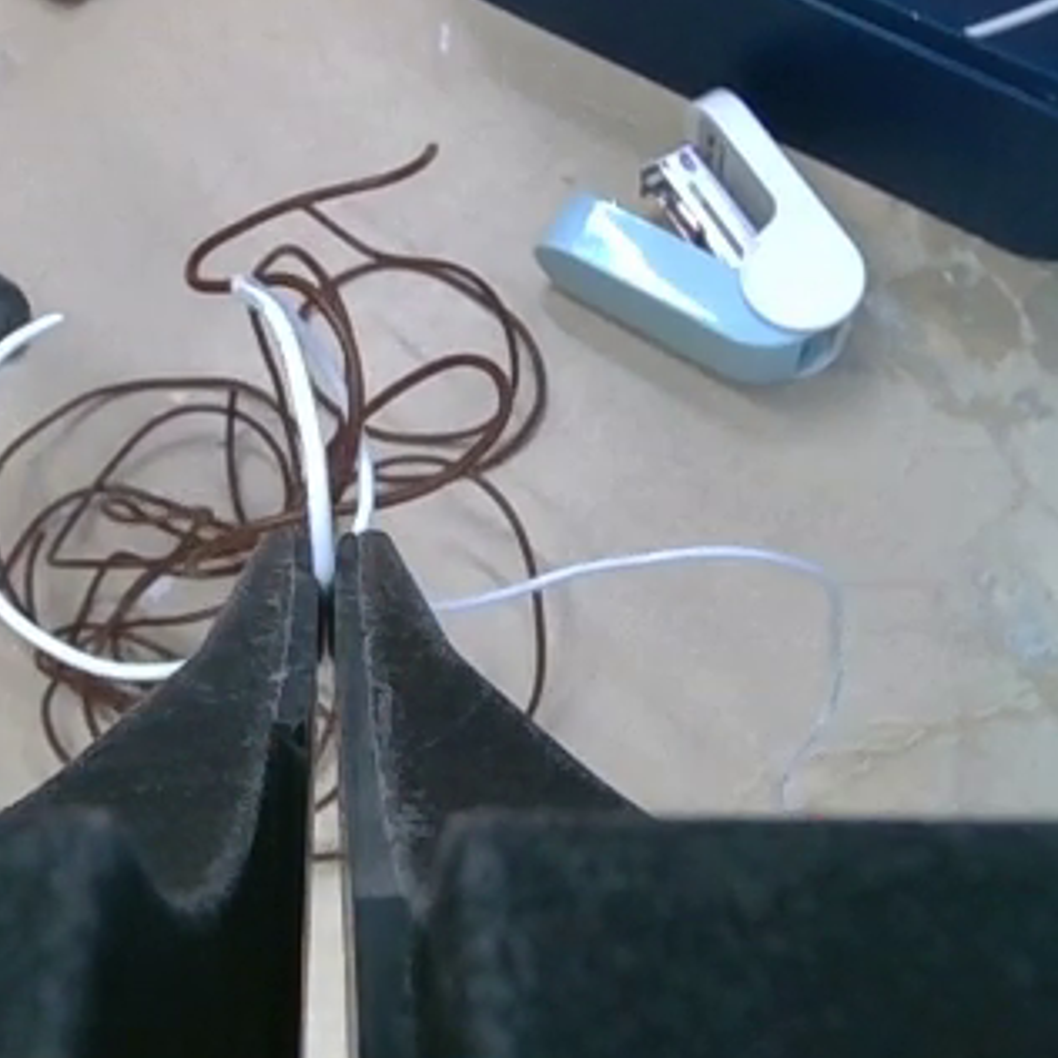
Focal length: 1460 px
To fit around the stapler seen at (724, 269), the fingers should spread 0.048 metres.
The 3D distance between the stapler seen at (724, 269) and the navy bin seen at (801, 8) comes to 0.057 metres.
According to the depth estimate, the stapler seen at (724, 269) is 0.311 metres from the camera.
